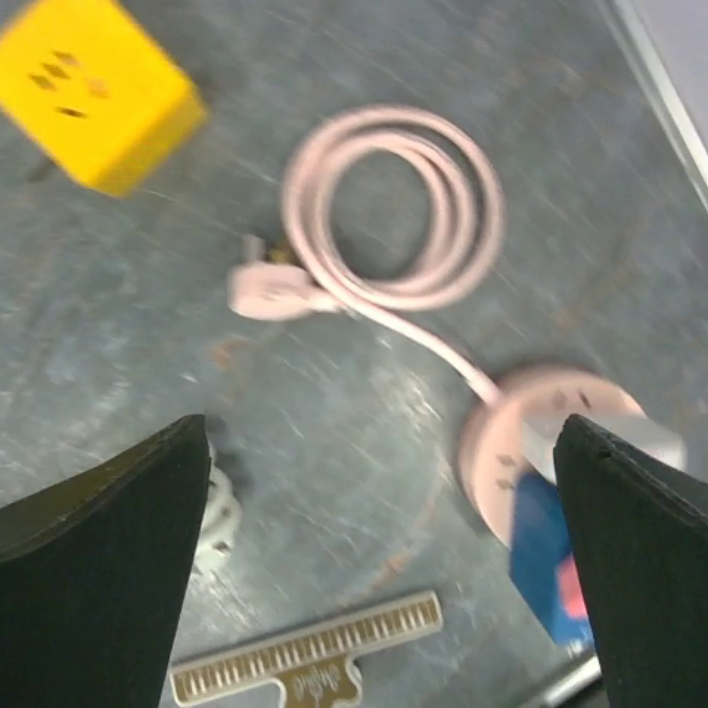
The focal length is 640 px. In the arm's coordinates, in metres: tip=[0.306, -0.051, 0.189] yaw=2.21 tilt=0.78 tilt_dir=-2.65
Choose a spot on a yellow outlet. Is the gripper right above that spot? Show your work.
Yellow outlet: at (73, 70)
Going straight down, the gripper lands at: (334, 346)
Gap right in the image ≈ -0.102 m
Gap up in the image ≈ 0.114 m
Image right, in the arm's axes = (cos(yaw), sin(yaw)) = (cos(2.21), sin(2.21)) = (-0.597, 0.803)
Image up, in the arm's axes = (-sin(yaw), cos(yaw)) = (-0.803, -0.597)
Move = gap right × image right + gap up × image up = -0.102 × (-0.597, 0.803) + 0.114 × (-0.803, -0.597) = (-0.031, -0.150) m
New position = tip + move = (0.306, -0.051) + (-0.031, -0.150) = (0.275, -0.201) m
Length of the move = √((-0.031)² + (-0.150)²) = 0.153 m
Lined up (within 0.02 m)? 0.153 ≥ 0.02, so no
